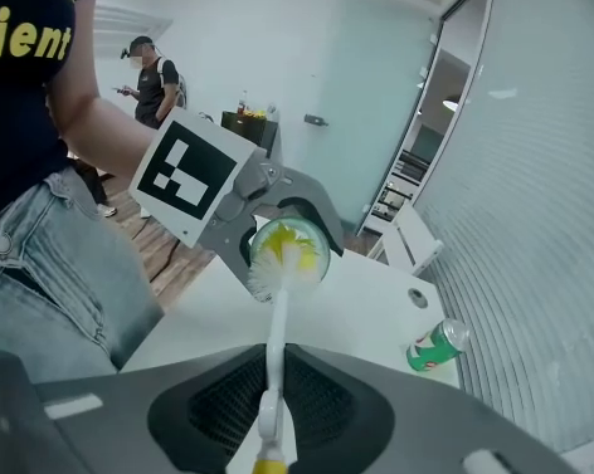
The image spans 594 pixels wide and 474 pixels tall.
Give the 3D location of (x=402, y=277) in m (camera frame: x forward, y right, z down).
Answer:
(0.509, 0.305, 0.112)

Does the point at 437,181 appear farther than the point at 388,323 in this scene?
Yes

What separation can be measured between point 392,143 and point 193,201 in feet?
6.56

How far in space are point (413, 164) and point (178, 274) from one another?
2565 millimetres

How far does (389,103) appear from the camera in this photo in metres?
1.46

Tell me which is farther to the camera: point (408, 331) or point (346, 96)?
point (346, 96)

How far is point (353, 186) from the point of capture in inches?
77.54

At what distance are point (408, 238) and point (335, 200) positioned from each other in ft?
4.68

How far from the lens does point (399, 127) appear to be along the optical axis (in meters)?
1.55

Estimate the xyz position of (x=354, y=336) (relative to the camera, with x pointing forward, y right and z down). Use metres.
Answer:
(0.324, 0.111, 0.185)

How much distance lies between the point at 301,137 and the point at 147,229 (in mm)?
1723

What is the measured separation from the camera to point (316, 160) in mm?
1910

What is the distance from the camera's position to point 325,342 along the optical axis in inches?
11.86

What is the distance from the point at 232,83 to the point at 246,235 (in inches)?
88.61

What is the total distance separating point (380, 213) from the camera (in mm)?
2452

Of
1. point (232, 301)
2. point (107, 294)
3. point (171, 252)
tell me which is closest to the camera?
point (107, 294)

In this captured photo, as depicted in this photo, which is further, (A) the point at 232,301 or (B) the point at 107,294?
(A) the point at 232,301

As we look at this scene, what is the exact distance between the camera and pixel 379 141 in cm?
166.4

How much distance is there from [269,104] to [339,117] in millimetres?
692

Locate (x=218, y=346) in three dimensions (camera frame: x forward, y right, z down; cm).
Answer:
(24.5, -11.7, 16.6)

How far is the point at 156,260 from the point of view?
47.92 inches

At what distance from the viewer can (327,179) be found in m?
1.99

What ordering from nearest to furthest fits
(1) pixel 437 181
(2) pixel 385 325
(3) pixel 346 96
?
1. (2) pixel 385 325
2. (1) pixel 437 181
3. (3) pixel 346 96
